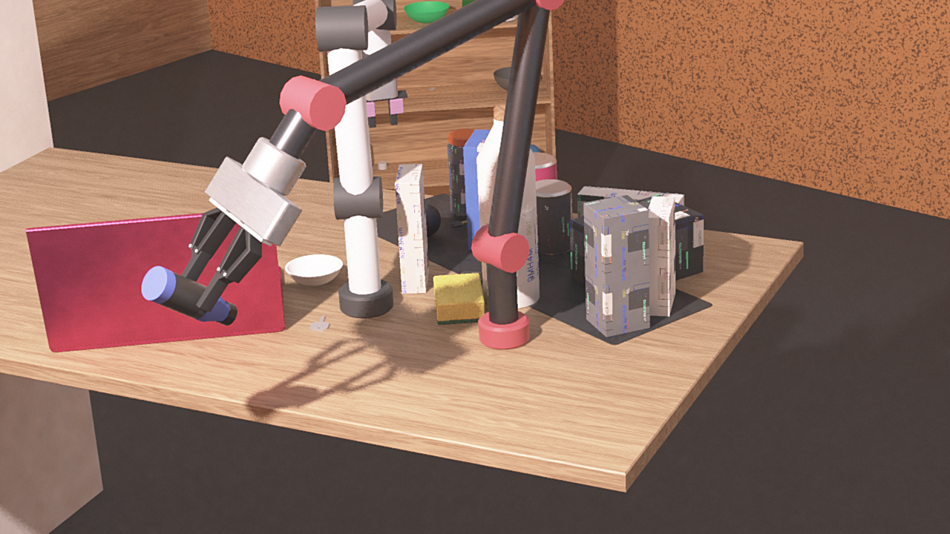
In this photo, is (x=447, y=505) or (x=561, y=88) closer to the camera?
(x=447, y=505)

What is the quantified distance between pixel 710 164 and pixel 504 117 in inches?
123.54

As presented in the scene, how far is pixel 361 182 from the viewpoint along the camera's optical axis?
2.730m

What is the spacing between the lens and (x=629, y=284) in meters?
2.683

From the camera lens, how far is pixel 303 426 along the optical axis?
2532 mm

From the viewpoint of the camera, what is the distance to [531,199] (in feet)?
9.063

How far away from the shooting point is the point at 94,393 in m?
4.391

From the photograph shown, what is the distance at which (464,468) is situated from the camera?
3.970m

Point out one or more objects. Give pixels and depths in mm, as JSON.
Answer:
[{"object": "can", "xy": [554, 216], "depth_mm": 2967}, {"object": "sponge", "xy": [459, 299], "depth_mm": 2772}]

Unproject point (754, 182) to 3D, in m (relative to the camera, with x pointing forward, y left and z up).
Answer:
(5.502, -0.845, 0.257)

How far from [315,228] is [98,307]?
21.86 inches

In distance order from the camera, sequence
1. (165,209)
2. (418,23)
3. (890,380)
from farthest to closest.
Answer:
(418,23) → (890,380) → (165,209)

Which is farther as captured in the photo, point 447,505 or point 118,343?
point 447,505

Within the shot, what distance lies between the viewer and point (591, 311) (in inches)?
107.68

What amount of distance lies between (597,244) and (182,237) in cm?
60.5

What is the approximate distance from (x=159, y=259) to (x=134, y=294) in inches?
2.94

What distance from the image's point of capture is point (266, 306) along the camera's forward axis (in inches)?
108.01

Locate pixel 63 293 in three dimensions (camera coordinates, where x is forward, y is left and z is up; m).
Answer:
(2.681, 0.607, -0.039)
